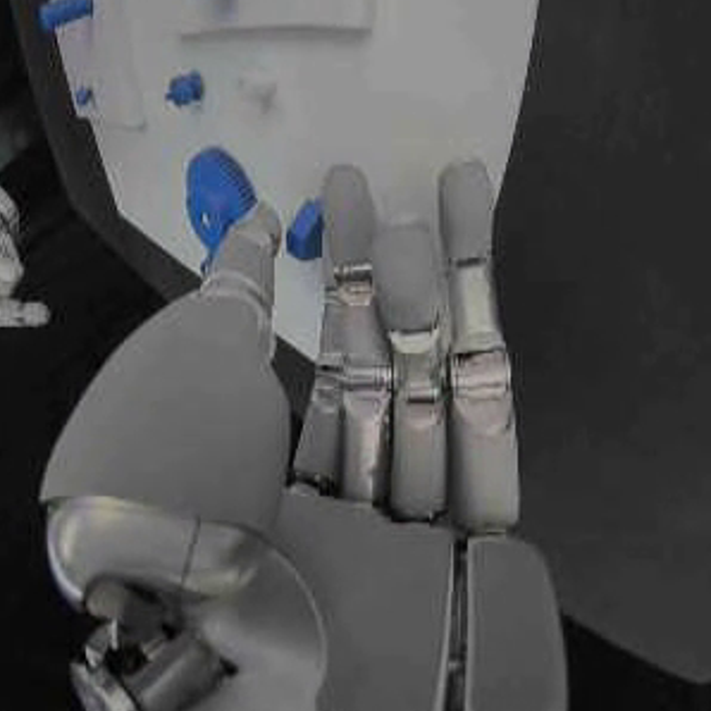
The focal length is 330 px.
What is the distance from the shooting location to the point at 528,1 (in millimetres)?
67

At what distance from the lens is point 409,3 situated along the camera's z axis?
8.2cm

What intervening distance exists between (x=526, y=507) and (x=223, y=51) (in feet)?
0.915

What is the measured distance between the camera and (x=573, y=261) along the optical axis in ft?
0.351

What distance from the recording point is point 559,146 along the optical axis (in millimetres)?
89

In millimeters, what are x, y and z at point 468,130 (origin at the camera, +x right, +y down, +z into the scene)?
(42, -60, 100)

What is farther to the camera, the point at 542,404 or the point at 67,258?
the point at 67,258

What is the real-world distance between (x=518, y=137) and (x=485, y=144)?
12 mm

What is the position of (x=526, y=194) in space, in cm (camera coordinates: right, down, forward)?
(6.3, -4.3, 10.4)

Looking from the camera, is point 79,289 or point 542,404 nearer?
point 542,404

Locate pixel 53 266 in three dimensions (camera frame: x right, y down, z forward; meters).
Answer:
(-0.946, -0.207, 0.720)

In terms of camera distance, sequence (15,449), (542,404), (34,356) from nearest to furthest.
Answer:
(542,404), (15,449), (34,356)

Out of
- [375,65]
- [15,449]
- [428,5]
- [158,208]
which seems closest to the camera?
[428,5]

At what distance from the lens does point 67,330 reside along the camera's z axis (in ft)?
1.997

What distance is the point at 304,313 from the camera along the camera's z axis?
205 mm

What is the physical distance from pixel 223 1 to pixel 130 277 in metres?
0.853

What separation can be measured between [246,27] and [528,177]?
0.417 feet

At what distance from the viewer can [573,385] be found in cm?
13.4

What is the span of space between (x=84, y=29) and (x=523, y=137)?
29.8 cm

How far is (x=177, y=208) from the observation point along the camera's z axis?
0.225 m

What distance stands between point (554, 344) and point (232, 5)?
182 mm

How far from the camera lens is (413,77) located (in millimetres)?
98

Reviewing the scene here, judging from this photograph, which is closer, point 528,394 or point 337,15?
point 337,15
